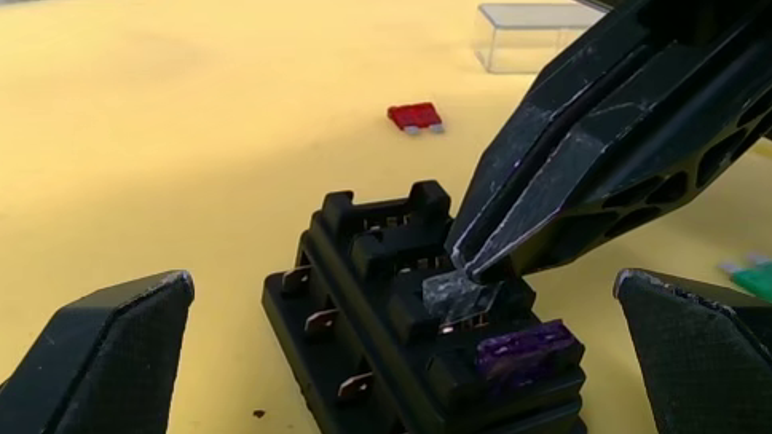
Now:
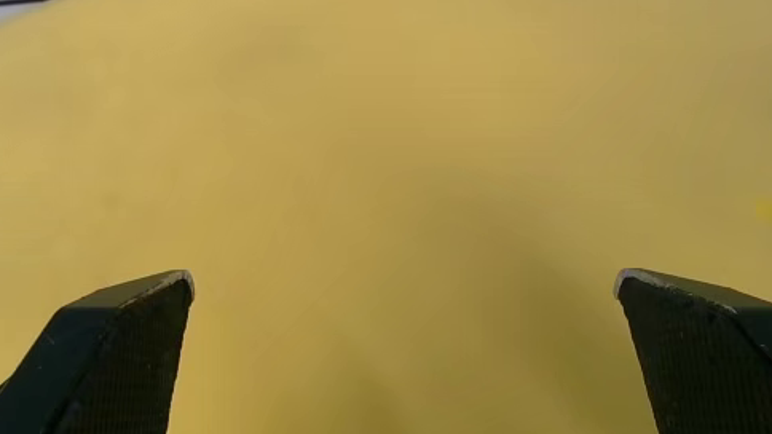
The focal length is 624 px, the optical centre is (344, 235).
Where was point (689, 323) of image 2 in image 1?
on the gripper
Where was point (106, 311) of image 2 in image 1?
on the gripper
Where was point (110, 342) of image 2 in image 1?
on the gripper
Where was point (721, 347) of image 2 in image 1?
on the gripper
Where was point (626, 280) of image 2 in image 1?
on the gripper
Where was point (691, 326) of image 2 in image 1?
on the gripper
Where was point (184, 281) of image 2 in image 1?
on the gripper
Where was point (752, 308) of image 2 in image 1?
on the gripper
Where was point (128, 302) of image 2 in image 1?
on the gripper
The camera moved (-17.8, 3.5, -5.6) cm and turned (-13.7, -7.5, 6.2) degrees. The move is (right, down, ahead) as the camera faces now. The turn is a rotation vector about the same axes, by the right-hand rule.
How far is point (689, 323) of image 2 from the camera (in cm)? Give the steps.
Same point in image 1: it moves with the camera, so can't triangulate
Depth by eye ≈ 8.1 cm
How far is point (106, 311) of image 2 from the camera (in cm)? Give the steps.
Same point in image 1: it moves with the camera, so can't triangulate
Depth by eye ≈ 7.3 cm
